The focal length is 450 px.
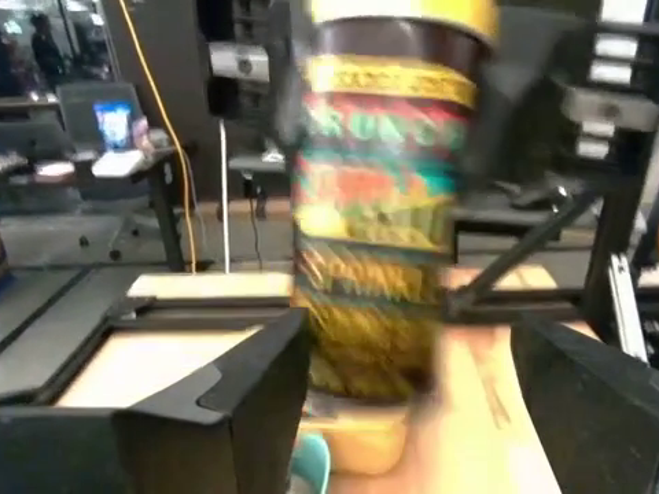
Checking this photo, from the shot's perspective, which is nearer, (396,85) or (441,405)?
(396,85)

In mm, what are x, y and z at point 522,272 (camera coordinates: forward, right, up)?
(758, 339, -45)

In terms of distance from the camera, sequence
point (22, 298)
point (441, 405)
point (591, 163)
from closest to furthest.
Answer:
point (591, 163) → point (441, 405) → point (22, 298)

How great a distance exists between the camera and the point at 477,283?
634 millimetres

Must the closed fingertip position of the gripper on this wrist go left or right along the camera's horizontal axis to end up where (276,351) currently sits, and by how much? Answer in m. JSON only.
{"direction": "left", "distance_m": 0.027}

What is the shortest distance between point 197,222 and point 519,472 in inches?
107.39

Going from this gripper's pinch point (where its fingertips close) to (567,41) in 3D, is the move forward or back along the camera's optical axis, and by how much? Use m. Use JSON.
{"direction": "forward", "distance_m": 0.020}

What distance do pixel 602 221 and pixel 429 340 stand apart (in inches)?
23.34

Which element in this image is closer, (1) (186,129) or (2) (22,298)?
(1) (186,129)

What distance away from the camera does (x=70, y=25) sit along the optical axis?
2798 millimetres

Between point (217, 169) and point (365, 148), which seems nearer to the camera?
point (365, 148)

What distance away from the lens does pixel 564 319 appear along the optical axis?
2.122 feet

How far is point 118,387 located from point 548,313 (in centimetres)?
61.1

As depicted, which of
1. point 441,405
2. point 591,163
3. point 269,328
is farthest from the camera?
point 441,405

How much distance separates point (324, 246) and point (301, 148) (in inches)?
0.92

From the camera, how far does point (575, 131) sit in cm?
14.8

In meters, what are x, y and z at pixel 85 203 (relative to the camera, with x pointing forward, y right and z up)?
(3.286, -1.735, 0.308)

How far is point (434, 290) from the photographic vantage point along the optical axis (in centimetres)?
10.3

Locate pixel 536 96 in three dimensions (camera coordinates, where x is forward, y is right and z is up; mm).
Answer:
(128, 61, 45)

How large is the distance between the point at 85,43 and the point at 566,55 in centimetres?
333.3

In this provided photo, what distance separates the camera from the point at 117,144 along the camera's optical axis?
2122mm

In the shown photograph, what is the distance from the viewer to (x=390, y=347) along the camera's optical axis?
10.3 cm

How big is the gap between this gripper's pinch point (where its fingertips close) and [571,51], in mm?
101

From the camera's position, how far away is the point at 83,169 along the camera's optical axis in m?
1.906

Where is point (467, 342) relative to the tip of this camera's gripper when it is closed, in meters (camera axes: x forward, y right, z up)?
(0.511, 0.179, -0.116)

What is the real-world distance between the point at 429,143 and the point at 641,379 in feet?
0.196

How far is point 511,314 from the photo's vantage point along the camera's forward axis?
654mm
